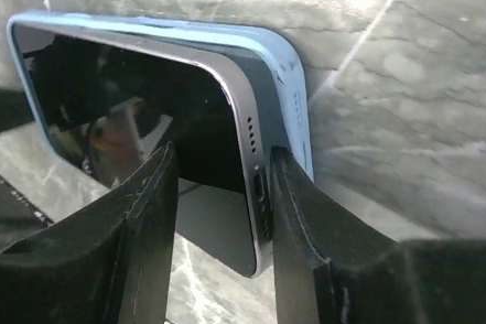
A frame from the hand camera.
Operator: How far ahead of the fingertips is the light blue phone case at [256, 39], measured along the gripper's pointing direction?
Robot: 1.6 cm
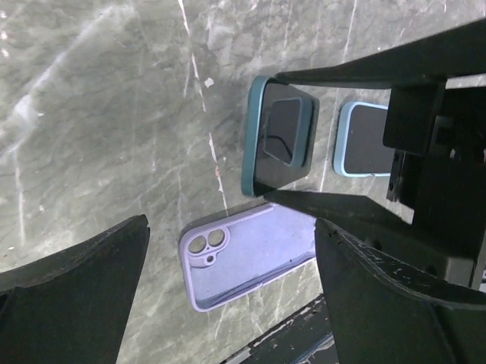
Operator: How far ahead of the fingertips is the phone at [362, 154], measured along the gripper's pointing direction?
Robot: 16.3 cm
